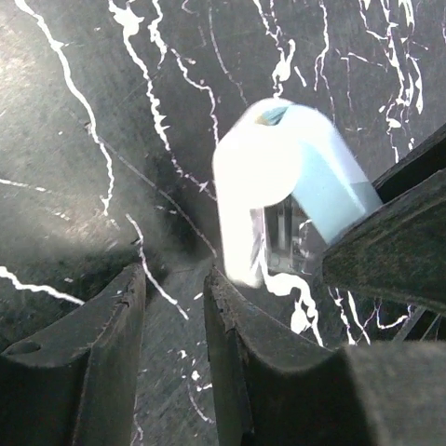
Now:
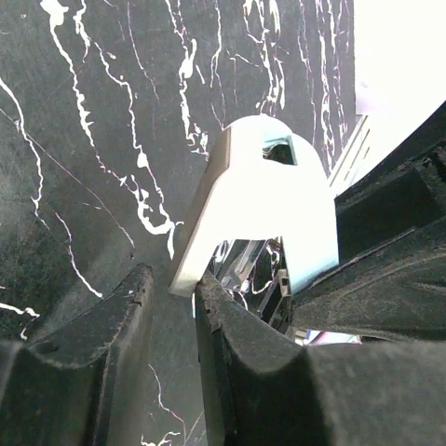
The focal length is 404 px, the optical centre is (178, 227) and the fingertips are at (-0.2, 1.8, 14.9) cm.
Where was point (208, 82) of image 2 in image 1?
[310, 84]
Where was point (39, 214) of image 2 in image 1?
[109, 214]
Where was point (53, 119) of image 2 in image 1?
[125, 123]
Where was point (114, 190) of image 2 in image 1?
[192, 195]
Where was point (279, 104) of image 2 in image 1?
[415, 108]
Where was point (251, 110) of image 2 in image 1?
[373, 115]
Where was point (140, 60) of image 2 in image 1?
[224, 64]
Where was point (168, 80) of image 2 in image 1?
[258, 83]
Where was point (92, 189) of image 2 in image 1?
[167, 193]
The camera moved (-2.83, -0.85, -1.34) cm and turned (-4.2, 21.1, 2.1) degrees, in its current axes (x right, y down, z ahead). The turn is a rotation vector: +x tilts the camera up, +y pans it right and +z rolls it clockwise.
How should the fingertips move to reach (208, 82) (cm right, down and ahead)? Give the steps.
Same point in image 1: (310, 84)
Lens distortion: small
With the camera's turn undone = (310, 84) rotated by (4.2, -21.1, -2.1) degrees = (153, 55)
Parallax in x = 153 - 208 = -55 px
Pixels from centre = 153 - 178 = -25 px
Depth = (focal length × move right - pixels from centre × move ahead) / parallax = (404 × (-2.83) - (-25) × (-1.34)) / (-55) = (-1143.32 - 33.5) / (-55) = -1176.82 / (-55) = 21.4 cm
Right of the camera = (x - centre x) × depth / focal length = (208 - 178) × 21.4 / 404 = 1.6 cm
Down from the camera = (y - centre y) × depth / focal length = (82 - 227) × 21.4 / 404 = -7.7 cm
From the fingertips = (right, down, depth) - fingertips = (1.6, -7.7, 21.4) - (-0.2, 1.8, 14.9) = (1.8, -9.5, 6.5) cm
Between the fingers? no
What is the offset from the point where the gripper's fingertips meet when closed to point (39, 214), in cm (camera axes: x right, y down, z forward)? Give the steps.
Same point in image 1: (109, 214)
Lens distortion: small
With the camera's turn undone = (109, 214) rotated by (4.2, -21.1, -2.1) degrees = (-65, 186)
Parallax in x = -65 - 39 = -104 px
Pixels from centre = -65 - 178 = -243 px
Depth = (focal length × move right - pixels from centre × move ahead) / parallax = (404 × (-2.83) - (-243) × (-1.34)) / (-104) = (-1143.32 - 325.62) / (-104) = -1468.94 / (-104) = 14.1 cm
Right of the camera = (x - centre x) × depth / focal length = (39 - 178) × 14.1 / 404 = -4.9 cm
Down from the camera = (y - centre y) × depth / focal length = (214 - 227) × 14.1 / 404 = -0.5 cm
From the fingertips = (right, down, depth) - fingertips = (-4.9, -0.5, 14.1) - (-0.2, 1.8, 14.9) = (-4.7, -2.3, -0.8) cm
Between the fingers? no
